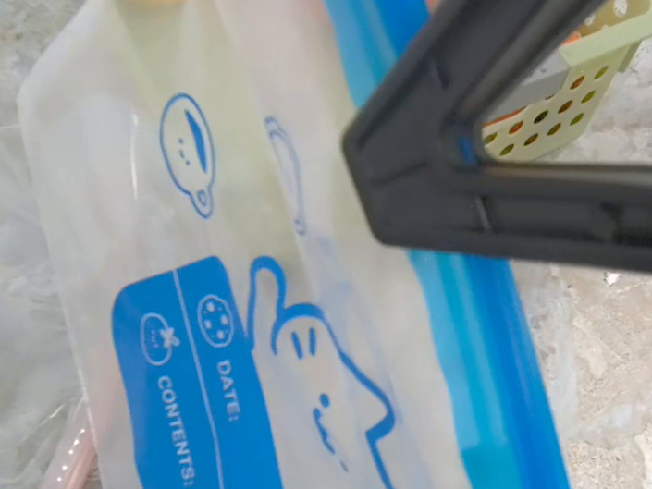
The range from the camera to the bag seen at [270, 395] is 0.147 metres.
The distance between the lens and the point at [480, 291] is 0.091 metres.
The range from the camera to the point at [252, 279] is 0.150 metres.
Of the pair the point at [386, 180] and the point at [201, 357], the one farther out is the point at [201, 357].
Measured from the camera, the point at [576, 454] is 0.239 metres away.
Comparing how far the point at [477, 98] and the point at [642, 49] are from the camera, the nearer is the point at [477, 98].
